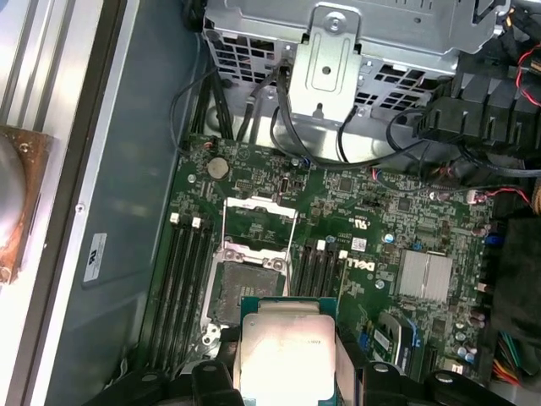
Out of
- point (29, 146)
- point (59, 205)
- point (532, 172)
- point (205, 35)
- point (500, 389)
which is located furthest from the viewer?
point (29, 146)

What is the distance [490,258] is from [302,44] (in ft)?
0.83

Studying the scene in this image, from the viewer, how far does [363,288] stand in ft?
1.03

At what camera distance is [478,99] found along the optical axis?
24.8 cm

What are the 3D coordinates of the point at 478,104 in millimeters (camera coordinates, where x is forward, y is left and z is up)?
(247, -157, 76)

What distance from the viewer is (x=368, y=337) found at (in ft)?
0.97

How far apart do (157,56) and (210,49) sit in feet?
0.30

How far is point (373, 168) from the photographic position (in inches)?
12.04

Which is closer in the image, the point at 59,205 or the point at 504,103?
the point at 59,205

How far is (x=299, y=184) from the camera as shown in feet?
1.05

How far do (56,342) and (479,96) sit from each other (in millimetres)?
315

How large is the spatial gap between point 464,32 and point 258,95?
0.606 ft

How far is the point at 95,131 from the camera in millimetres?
174

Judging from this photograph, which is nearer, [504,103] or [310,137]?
[504,103]

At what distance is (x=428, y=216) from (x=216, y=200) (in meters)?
0.20

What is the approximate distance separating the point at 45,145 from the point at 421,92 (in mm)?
367

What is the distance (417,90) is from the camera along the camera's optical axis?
0.28 meters

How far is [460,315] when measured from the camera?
31.1 cm

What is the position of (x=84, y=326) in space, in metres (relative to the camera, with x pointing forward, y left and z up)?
(0.212, 0.118, -0.077)

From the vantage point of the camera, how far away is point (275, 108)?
0.34 meters

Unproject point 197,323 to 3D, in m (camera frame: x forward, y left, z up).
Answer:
(0.314, 0.067, -0.110)

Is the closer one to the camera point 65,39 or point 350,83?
point 350,83

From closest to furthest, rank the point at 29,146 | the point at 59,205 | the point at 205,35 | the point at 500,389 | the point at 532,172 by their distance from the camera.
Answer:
the point at 59,205
the point at 532,172
the point at 205,35
the point at 500,389
the point at 29,146
